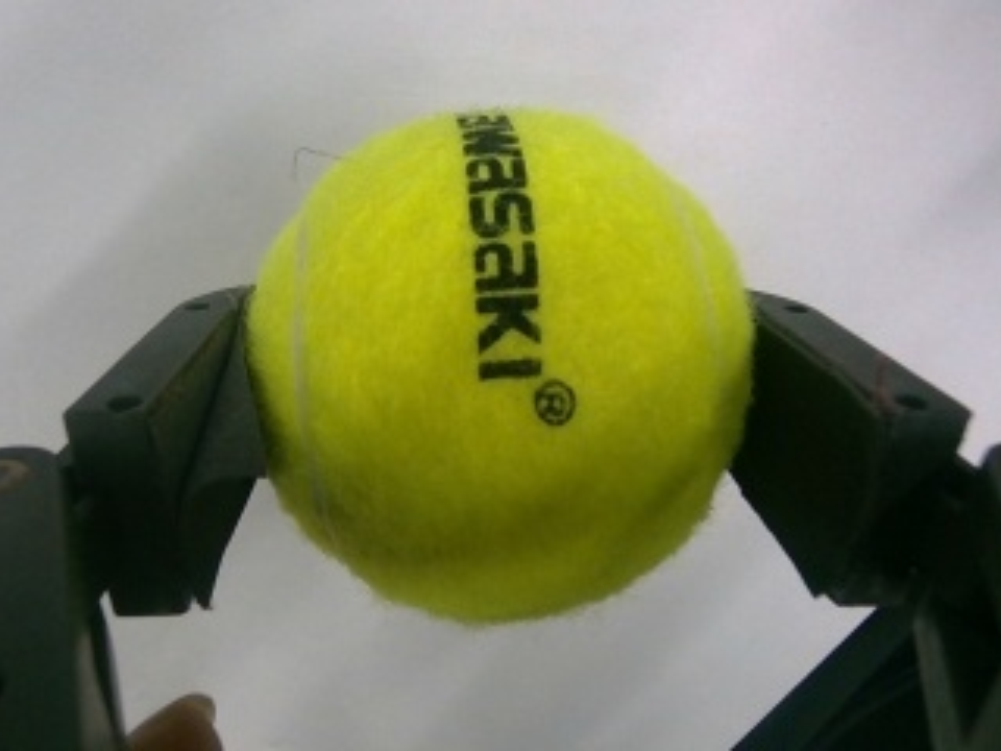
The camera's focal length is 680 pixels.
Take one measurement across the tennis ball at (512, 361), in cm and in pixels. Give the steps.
Actual span ~ 5.4 cm
Edges: (261, 409), (750, 317)
Span in the image = sqrt((750 - 261)**2 + (409 - 317)**2) = 498 px
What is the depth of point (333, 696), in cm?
18.2
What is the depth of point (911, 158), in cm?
17.0
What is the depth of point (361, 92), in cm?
14.6
